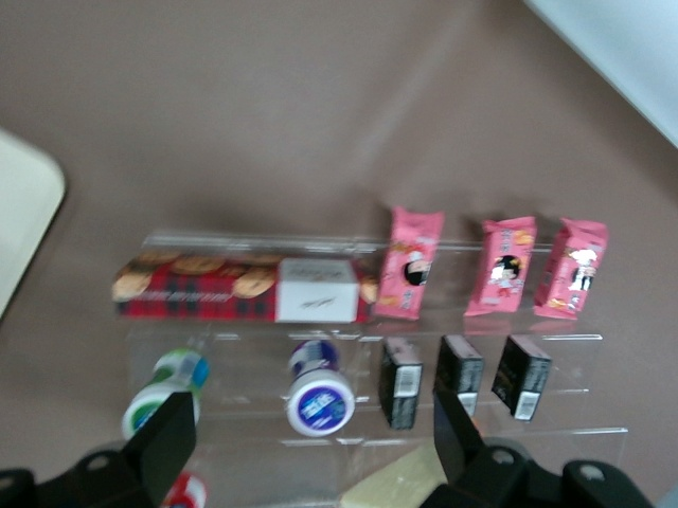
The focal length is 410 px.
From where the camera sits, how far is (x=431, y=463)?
1.921ft

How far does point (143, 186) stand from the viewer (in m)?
0.447

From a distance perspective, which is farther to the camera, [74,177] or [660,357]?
[660,357]

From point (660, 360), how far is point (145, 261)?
28.32 inches

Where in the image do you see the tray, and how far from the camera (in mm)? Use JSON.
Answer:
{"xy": [21, 206], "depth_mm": 432}

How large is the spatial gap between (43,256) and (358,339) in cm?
36.9

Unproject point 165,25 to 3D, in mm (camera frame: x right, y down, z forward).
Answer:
(-183, -235, 415)

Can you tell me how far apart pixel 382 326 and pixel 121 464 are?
1.396ft

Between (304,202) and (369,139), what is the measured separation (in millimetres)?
105

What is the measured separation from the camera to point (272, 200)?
18.52 inches

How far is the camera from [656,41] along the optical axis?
19.16 inches

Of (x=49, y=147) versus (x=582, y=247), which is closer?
(x=49, y=147)

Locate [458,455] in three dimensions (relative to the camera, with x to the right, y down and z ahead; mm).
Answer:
(30, 53, 107)

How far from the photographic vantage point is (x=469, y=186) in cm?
50.1

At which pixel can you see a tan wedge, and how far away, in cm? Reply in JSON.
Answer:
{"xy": [398, 489], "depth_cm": 58.9}

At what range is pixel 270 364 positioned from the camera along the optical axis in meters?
0.512

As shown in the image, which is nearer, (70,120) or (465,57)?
(70,120)

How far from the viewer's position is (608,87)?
49.8 cm

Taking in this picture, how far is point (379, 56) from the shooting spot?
0.452 m
